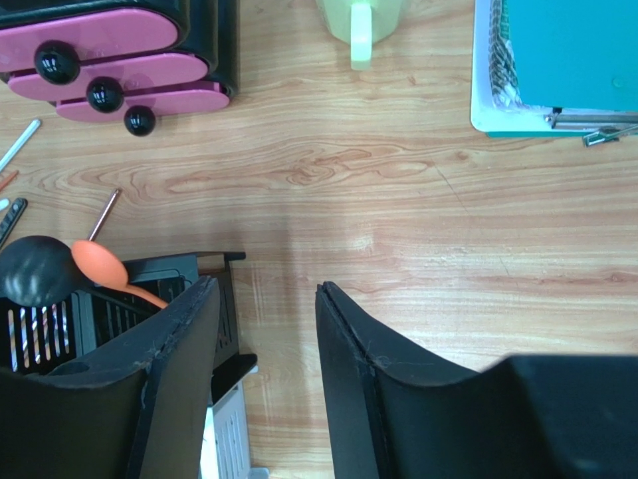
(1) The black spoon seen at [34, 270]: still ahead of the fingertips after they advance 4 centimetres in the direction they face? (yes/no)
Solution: Yes
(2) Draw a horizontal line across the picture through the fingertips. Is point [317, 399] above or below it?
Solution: Below
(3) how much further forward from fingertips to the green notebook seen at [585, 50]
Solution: ~22.4 centimetres
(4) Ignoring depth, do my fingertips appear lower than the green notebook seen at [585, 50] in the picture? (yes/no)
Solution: Yes
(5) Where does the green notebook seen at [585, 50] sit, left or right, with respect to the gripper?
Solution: Right
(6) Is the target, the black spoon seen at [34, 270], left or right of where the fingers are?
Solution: Left
